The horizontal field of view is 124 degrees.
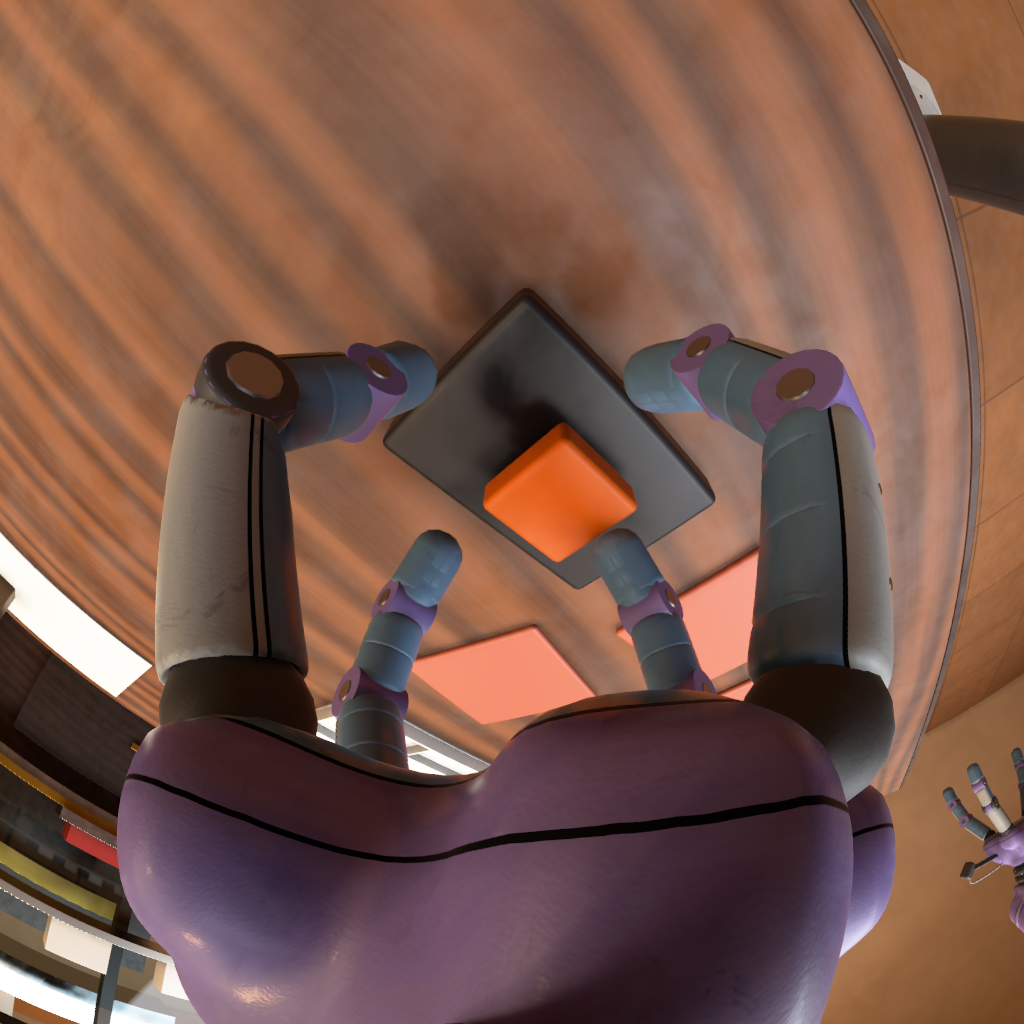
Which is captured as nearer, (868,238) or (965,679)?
(868,238)

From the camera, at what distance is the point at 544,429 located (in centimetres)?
18.8

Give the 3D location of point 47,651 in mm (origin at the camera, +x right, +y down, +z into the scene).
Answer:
(-2100, 631, 1334)

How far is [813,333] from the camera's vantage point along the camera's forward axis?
6.71 inches

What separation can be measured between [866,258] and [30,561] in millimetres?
698

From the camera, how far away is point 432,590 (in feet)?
0.600

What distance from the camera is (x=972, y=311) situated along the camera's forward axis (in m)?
0.145

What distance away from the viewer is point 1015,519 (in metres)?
1.164

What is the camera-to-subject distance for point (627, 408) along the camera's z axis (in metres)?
0.180

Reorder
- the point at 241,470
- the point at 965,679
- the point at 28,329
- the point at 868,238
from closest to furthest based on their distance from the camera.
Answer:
the point at 241,470
the point at 868,238
the point at 28,329
the point at 965,679

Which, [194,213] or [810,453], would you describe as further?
[194,213]

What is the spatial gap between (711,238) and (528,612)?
23.0 centimetres

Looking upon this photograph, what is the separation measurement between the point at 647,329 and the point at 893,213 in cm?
13.3

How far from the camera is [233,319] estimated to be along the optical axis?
0.581ft

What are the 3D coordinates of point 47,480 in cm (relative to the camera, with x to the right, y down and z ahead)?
(-36.0, -2.4, 24.0)

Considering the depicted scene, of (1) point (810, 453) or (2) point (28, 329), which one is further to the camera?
(2) point (28, 329)

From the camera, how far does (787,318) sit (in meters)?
0.168

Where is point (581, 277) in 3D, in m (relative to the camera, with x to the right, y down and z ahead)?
(0.027, -0.091, 0.167)

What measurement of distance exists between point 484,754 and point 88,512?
43.0cm

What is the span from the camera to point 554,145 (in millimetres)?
134

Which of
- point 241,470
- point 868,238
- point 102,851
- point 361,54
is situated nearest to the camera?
point 241,470

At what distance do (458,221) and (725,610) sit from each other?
0.866 feet

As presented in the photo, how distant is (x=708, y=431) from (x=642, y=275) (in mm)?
80
